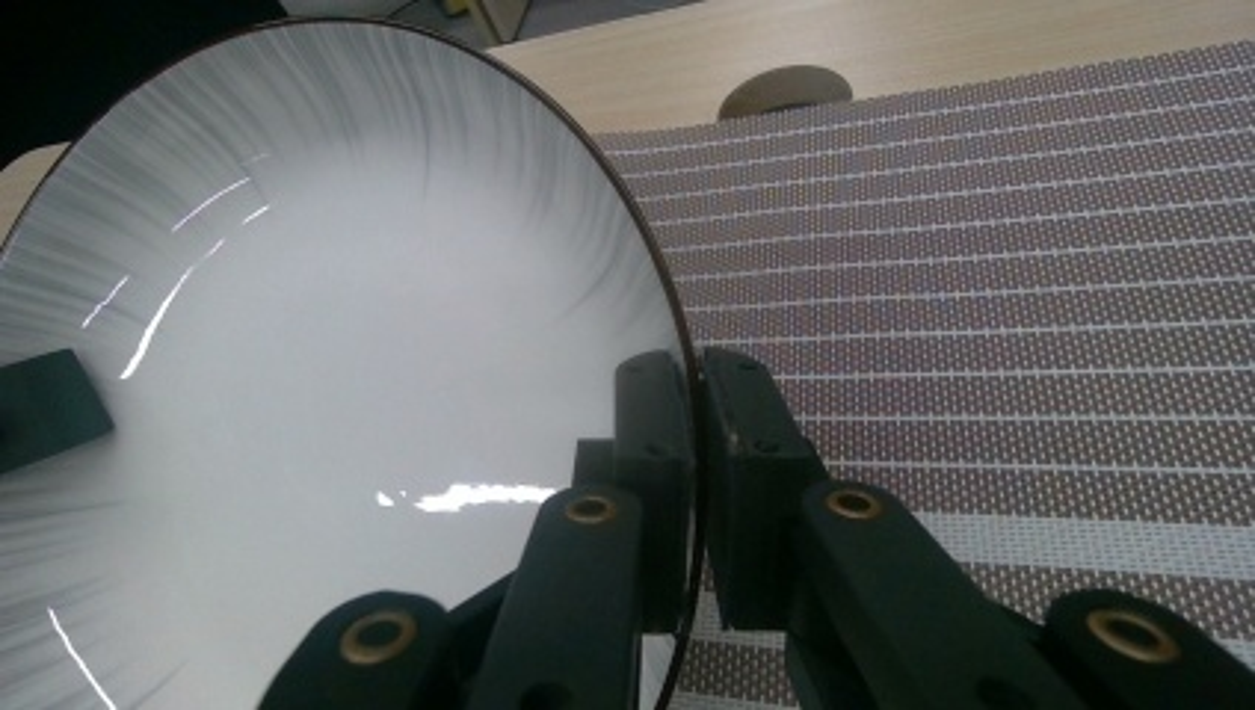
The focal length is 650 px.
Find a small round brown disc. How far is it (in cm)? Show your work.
Location: (779, 93)
Edge pixels: (726, 97), (846, 79)
Size in pixels = √((846 − 726)² + (97 − 79)²) = 121 px
True size ≈ 4.6 cm
Distance = focal length × true size ÷ size in pixels = 650 × 4.6 ÷ 121 = 24.7 cm
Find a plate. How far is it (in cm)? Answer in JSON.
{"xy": [324, 368], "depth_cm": 16.6}
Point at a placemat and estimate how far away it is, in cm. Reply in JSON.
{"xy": [1004, 297], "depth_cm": 17.8}
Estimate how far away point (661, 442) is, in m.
0.078
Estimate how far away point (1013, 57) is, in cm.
22.3
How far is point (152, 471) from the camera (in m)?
0.167
